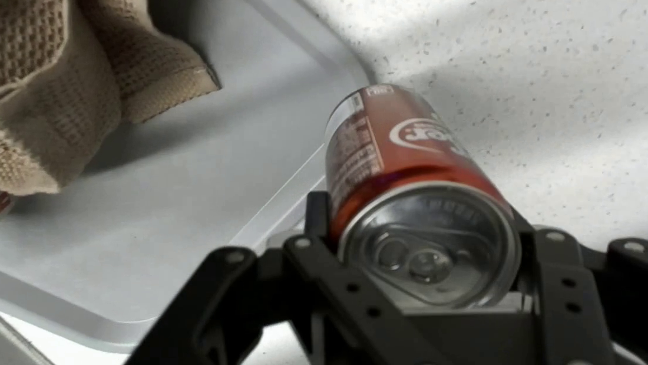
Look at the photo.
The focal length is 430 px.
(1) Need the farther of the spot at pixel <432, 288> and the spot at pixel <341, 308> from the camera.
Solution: the spot at pixel <432, 288>
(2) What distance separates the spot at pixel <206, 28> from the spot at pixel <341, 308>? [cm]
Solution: 19.9 centimeters
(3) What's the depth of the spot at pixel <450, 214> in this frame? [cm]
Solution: 13.2 centimeters
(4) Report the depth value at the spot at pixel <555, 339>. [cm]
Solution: 7.7 centimeters
